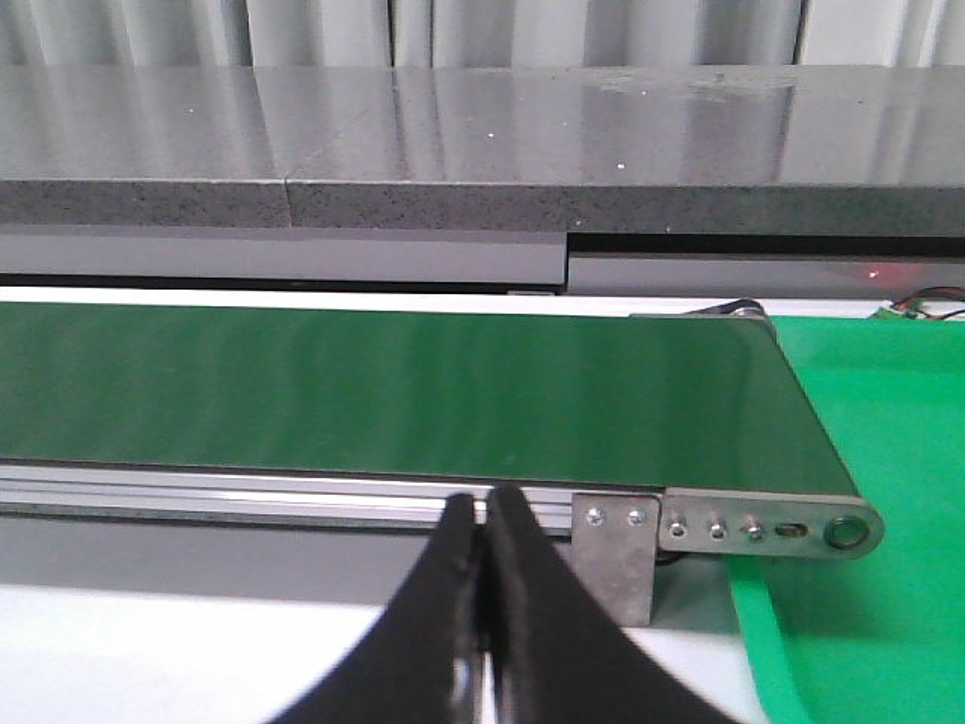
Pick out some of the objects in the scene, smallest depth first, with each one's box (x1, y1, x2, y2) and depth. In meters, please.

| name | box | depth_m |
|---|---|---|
| green mat | [731, 318, 965, 724] | 0.308 |
| green conveyor belt | [0, 303, 852, 493] | 0.347 |

